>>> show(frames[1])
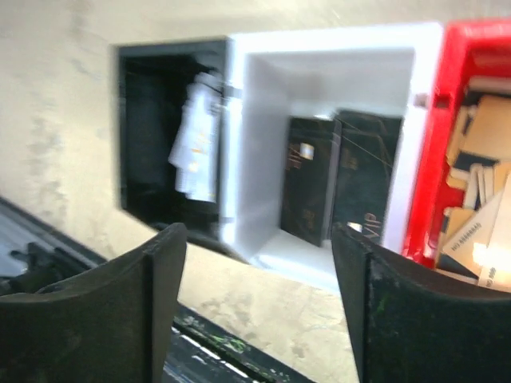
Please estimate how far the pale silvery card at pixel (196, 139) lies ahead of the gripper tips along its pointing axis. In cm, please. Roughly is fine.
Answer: That'd be 15 cm.
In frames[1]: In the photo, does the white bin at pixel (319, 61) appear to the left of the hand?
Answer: Nope
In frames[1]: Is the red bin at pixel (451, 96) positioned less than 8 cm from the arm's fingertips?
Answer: Nope
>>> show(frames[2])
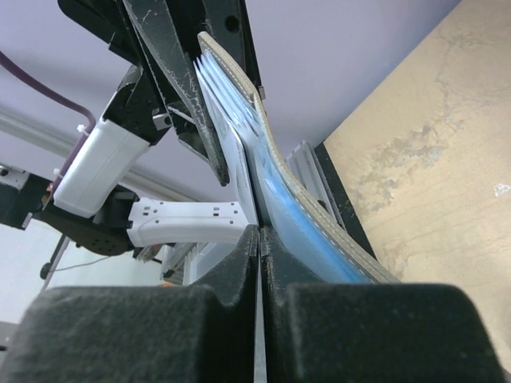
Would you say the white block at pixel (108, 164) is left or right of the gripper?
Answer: The white block at pixel (108, 164)? left.
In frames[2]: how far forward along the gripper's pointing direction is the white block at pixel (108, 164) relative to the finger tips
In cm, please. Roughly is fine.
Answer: Roughly 17 cm.
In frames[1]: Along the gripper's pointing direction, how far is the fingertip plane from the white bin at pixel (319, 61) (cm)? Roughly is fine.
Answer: 11 cm ahead.
